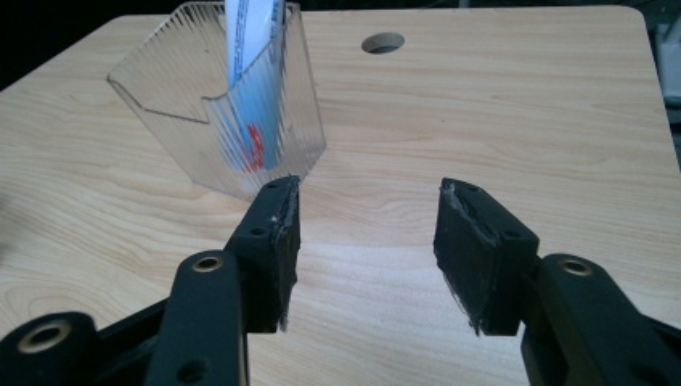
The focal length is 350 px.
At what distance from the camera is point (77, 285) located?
0.257 metres

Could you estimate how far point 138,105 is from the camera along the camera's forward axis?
232 millimetres

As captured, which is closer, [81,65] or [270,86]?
[270,86]

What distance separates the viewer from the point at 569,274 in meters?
0.065

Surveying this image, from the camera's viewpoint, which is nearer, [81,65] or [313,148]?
[313,148]

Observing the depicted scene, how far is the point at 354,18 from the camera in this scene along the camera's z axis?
45.8 centimetres

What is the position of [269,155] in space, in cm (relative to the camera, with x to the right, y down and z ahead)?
(-4.8, -2.5, 23.5)

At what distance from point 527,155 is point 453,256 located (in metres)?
0.203

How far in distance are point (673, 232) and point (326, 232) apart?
0.681ft

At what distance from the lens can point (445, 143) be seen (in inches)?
11.02

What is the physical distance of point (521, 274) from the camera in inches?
2.88

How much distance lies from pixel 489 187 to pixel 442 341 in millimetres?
114

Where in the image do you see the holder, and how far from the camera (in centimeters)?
[217, 131], 21.2 centimeters

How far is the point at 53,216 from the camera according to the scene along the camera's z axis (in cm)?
31.3

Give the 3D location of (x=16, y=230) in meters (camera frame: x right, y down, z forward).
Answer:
(-0.289, 0.034, 0.310)

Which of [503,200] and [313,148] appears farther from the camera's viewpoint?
[313,148]

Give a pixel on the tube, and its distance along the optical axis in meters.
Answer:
(256,89), 0.205 meters

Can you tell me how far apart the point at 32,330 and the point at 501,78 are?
1.171 ft

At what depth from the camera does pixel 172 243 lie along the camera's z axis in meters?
0.266
